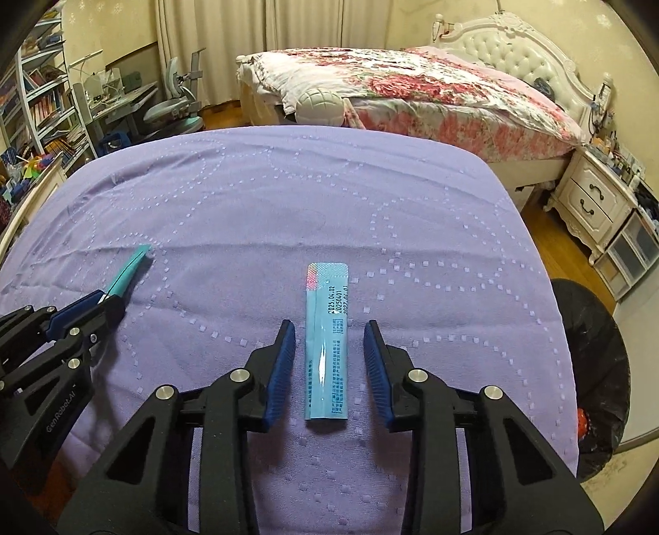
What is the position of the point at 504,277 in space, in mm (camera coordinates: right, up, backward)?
(119, -8, -144)

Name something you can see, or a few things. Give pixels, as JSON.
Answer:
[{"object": "bin", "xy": [593, 370]}]

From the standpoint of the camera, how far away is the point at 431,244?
16.0 cm

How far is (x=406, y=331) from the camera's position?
4.90 inches

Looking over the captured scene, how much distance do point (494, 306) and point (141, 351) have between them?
21.2 centimetres

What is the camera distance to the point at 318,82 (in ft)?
1.396

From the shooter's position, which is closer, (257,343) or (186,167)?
(257,343)

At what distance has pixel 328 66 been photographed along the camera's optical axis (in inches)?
21.22

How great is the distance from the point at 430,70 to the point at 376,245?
4.031ft

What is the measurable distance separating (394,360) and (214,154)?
268mm

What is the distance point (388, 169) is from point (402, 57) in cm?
153.2

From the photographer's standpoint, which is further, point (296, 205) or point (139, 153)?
point (139, 153)

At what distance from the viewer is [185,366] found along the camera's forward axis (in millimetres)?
109

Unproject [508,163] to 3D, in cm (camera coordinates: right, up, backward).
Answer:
(70.2, 40.2, -76.0)

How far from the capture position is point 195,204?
18.8cm

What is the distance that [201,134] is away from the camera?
0.279 meters

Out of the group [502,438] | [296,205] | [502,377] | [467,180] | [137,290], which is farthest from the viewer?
[467,180]

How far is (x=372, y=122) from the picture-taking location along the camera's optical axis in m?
0.475
